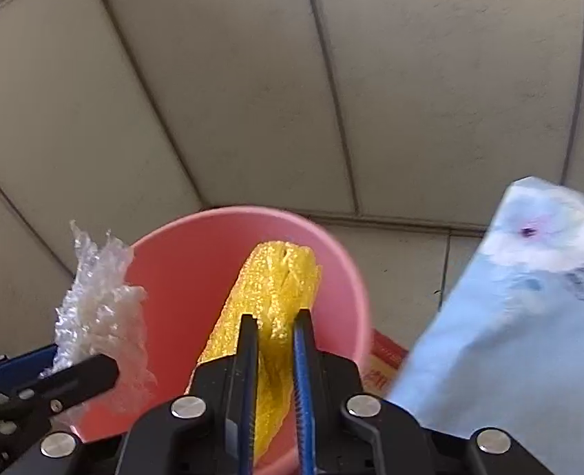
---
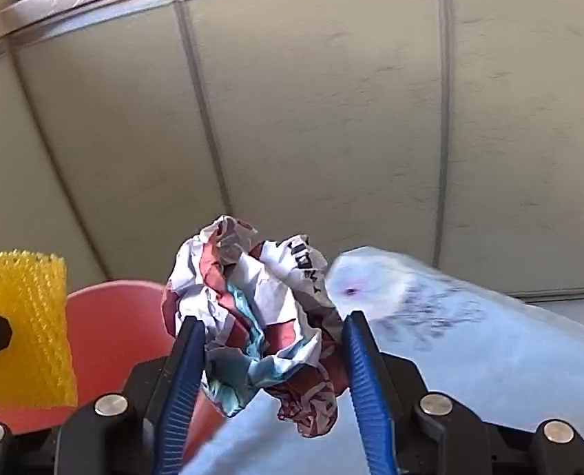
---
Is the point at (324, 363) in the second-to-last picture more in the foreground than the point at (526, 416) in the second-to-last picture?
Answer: yes
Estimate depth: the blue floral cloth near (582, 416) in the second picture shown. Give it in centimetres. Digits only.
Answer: 23.0
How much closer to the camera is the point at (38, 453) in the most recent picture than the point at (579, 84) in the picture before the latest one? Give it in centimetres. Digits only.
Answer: 42.3
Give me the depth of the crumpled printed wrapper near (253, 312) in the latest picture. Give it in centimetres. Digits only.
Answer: 11.7
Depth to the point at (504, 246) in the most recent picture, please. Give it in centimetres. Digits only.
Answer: 75.7
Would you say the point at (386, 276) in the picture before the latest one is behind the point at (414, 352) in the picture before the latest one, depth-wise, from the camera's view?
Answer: yes
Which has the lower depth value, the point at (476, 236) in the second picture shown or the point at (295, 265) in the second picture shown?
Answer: point at (295, 265) in the second picture shown
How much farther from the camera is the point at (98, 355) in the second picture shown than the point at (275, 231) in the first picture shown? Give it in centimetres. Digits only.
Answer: 9.0
